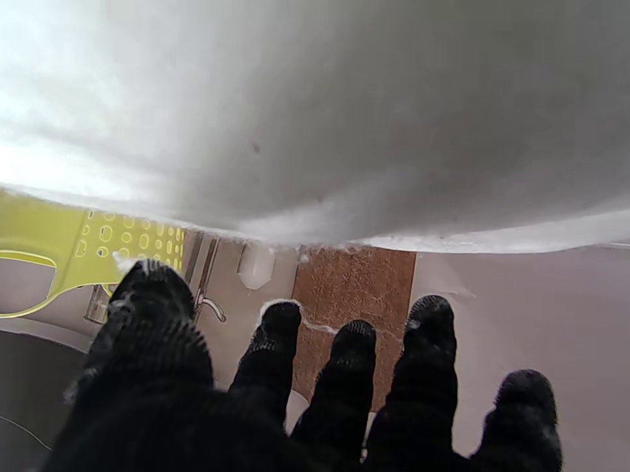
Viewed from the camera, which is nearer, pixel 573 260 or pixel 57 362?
pixel 573 260

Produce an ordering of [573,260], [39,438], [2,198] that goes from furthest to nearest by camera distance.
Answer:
[39,438]
[573,260]
[2,198]

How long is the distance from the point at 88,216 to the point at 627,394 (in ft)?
1.806

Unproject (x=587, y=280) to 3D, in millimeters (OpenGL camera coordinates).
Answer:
(293, -48, -379)

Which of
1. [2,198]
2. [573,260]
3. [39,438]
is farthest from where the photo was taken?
[39,438]

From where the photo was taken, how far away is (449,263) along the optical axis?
430 millimetres

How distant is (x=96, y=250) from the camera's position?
333 millimetres

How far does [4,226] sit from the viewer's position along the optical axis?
0.318 m

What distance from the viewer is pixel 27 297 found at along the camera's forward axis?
72.7cm

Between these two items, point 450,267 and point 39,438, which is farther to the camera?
point 39,438

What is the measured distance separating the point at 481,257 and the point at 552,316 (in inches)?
3.76

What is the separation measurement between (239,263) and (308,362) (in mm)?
183

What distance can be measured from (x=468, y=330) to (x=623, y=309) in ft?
0.500

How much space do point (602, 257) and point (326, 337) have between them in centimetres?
32.4

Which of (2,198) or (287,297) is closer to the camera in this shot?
(2,198)

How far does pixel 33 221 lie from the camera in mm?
319

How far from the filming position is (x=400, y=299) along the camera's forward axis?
0.440 meters

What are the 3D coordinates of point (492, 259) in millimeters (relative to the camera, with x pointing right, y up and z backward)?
(207, -28, -415)

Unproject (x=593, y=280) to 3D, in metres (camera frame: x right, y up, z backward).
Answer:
(0.298, -0.047, -0.378)

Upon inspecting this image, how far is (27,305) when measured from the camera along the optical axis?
0.721 meters

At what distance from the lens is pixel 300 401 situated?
455mm

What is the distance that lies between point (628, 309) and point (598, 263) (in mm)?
53

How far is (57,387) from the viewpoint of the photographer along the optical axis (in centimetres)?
64.4
